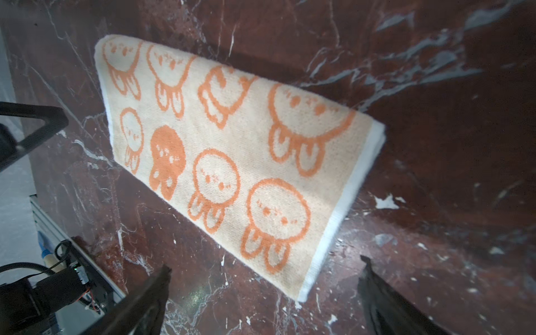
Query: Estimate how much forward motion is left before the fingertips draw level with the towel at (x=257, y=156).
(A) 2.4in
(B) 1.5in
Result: (A)
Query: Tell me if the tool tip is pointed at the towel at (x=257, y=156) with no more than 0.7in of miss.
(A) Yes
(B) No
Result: (B)
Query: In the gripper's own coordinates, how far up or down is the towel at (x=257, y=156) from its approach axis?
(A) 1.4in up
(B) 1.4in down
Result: (A)
